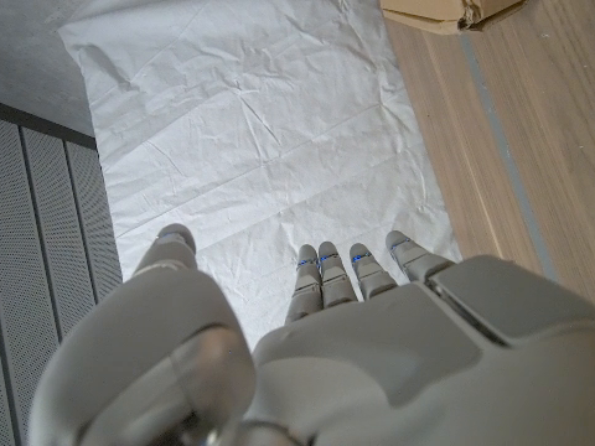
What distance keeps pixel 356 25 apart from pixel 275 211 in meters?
0.42

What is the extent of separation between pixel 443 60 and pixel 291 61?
36.7 centimetres

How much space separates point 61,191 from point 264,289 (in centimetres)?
142.1

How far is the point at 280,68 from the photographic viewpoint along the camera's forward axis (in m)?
0.67

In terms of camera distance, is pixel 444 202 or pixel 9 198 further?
pixel 9 198

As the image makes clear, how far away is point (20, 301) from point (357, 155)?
1.44 m

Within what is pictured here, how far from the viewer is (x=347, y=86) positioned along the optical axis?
2.085ft

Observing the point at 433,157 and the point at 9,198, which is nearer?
the point at 433,157

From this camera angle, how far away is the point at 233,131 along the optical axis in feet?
2.29

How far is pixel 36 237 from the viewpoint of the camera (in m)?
1.24

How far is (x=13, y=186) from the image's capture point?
47.82 inches

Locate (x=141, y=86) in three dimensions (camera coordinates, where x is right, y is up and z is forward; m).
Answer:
(-0.450, 0.362, 0.803)

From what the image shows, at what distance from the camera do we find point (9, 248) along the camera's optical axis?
112.8 centimetres

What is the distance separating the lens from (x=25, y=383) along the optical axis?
1038 mm

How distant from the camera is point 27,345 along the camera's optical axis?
3.555ft

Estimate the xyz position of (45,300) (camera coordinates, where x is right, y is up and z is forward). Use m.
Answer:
(-1.129, -0.320, 1.192)

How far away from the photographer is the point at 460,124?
403 mm

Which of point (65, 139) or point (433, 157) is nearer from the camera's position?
point (433, 157)

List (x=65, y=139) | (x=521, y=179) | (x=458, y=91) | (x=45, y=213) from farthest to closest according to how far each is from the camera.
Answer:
(x=65, y=139), (x=45, y=213), (x=458, y=91), (x=521, y=179)

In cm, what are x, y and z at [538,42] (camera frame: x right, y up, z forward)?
(19.1, 13.1, 22.8)

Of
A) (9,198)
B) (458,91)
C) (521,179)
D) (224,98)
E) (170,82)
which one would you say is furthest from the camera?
(9,198)

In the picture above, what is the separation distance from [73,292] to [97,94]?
96.2 centimetres

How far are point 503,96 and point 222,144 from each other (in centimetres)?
58.2
